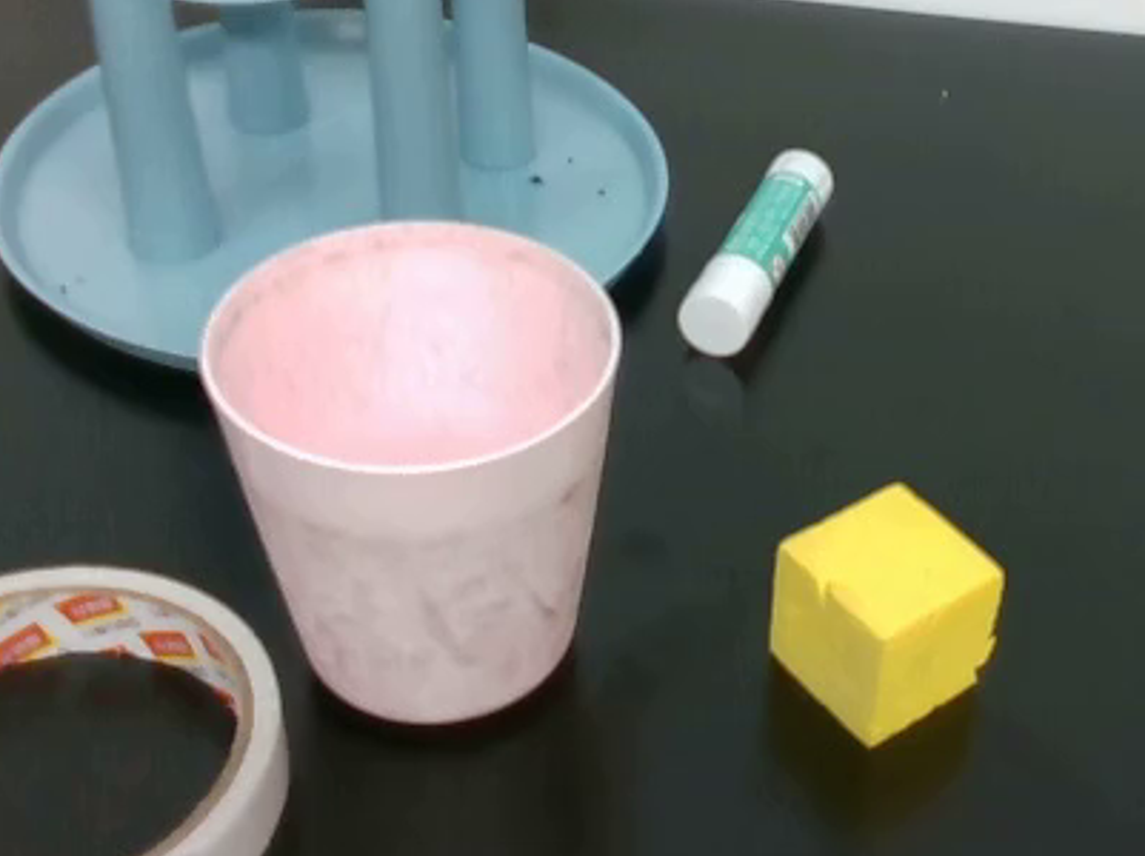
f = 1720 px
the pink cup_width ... 69 mm.
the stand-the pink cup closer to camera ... The pink cup.
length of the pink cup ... 101 mm.
